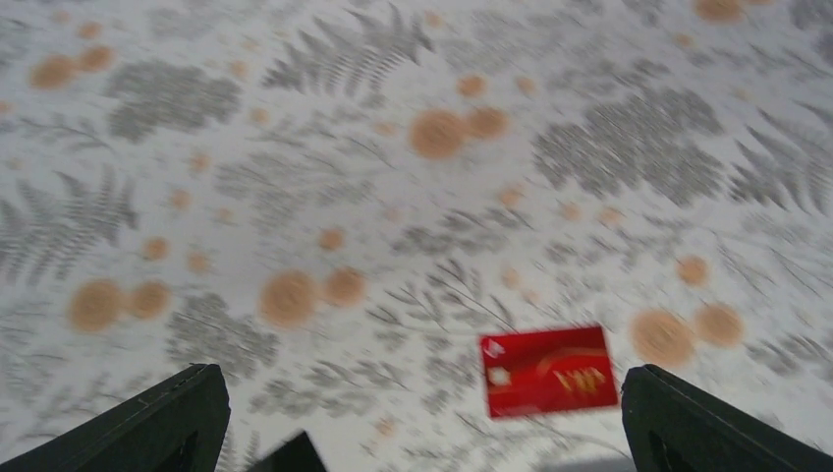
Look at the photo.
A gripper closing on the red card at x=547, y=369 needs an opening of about 5.0 cm.
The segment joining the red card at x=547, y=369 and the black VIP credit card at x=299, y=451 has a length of 17.0 cm.
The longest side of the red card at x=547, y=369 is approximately 8.2 cm.
